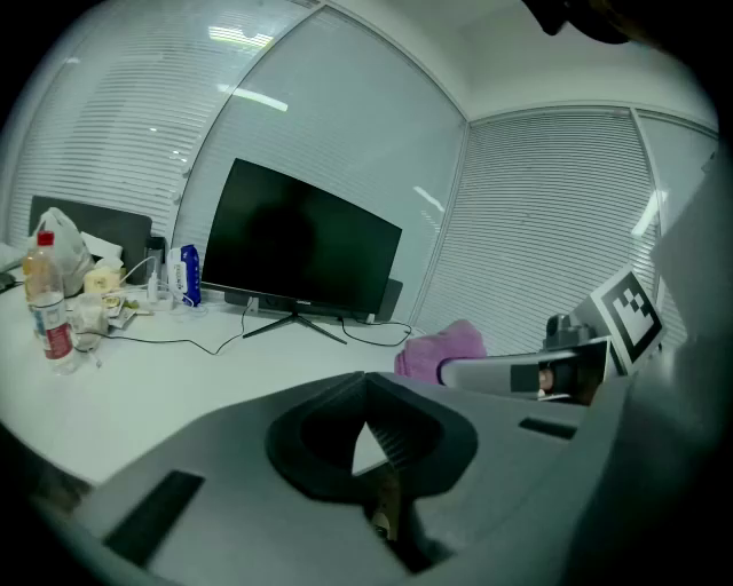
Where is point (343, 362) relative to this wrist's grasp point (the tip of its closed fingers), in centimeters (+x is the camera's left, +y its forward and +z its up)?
(7.7, 37.2, -15.4)

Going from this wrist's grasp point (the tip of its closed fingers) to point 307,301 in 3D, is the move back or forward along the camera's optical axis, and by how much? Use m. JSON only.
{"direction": "forward", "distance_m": 0.431}

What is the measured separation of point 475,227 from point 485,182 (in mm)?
320

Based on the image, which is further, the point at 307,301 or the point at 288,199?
the point at 307,301

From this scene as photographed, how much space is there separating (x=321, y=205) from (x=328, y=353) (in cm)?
45.4

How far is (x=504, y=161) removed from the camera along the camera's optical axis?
2.458ft

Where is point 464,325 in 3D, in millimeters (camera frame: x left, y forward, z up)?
(-97, 155, -34)

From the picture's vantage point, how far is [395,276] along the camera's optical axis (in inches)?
37.97

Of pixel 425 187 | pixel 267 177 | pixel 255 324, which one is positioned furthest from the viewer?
pixel 425 187

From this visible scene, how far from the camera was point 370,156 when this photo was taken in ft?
2.22

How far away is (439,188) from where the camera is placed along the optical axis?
0.95 meters

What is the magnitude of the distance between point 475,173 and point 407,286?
2.977ft

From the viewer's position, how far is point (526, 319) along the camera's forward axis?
2.122 ft

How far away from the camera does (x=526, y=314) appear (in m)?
0.65

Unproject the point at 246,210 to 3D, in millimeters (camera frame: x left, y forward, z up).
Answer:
(320, 383, 219)

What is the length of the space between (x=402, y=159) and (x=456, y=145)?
0.60 meters

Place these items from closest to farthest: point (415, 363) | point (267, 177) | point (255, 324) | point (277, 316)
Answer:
1. point (415, 363)
2. point (267, 177)
3. point (255, 324)
4. point (277, 316)

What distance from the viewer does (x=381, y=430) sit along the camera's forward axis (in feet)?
0.28

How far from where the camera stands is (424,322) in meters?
1.10

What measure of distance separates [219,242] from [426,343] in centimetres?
52.5

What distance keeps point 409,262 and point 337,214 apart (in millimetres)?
586

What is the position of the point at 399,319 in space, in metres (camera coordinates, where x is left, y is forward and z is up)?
(-0.208, 1.081, -0.182)

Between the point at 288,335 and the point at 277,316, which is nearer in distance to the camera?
the point at 288,335

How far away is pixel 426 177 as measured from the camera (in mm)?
879

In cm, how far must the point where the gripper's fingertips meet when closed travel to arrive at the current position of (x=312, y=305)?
48.2

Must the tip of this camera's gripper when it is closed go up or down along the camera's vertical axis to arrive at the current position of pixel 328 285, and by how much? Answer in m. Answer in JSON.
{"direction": "up", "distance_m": 0.073}
